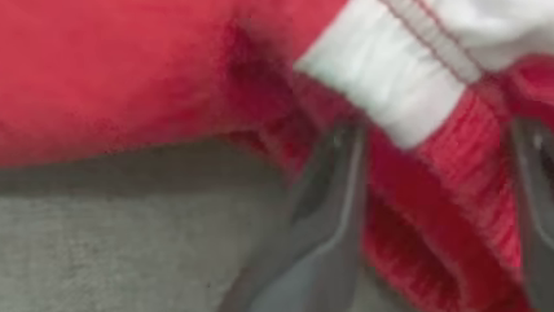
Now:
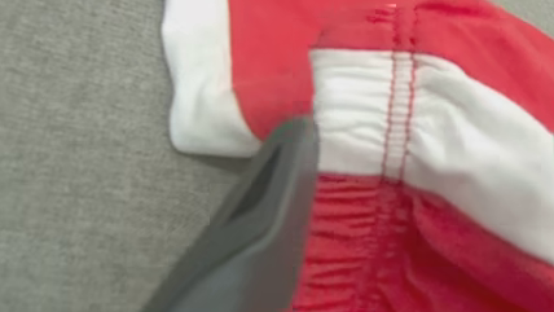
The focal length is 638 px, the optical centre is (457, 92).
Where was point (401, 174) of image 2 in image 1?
moved
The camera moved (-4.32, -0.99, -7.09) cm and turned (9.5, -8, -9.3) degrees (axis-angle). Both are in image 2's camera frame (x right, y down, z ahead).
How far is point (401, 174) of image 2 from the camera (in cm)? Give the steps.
In image 1: it moved, so can't triangulate
Depth ≈ 14.2 cm
